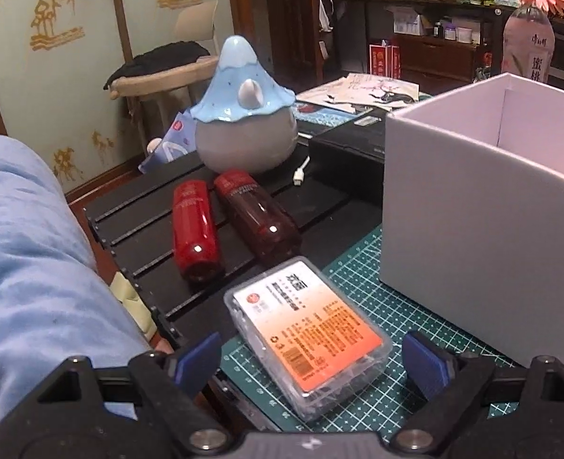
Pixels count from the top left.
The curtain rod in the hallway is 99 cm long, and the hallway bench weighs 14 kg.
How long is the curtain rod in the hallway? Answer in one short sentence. The curtain rod in the hallway is 99 cm long.
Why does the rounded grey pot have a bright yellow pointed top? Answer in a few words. Its top is light blue, not yellow.
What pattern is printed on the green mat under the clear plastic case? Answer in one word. Grid
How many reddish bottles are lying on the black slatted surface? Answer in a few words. Two bottles
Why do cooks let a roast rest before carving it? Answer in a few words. To keep the meat juicy
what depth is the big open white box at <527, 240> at 5.0 in.
